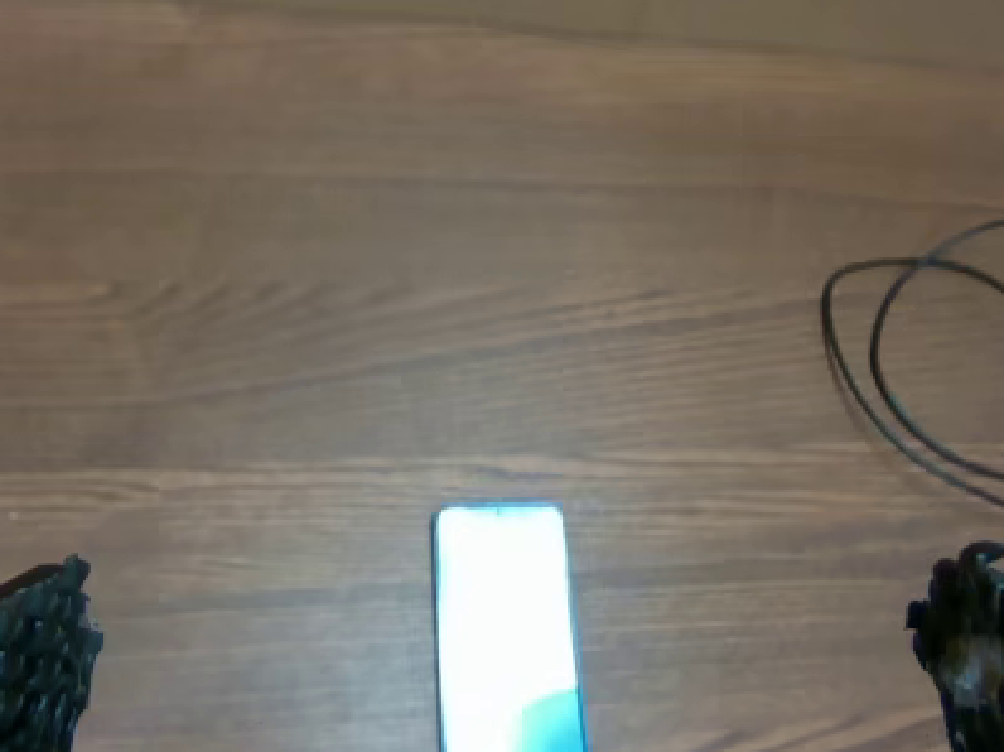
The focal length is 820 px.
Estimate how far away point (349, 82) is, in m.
0.622
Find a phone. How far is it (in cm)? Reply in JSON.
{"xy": [508, 624], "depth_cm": 44.8}
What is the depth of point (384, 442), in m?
0.491
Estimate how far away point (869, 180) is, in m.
0.683
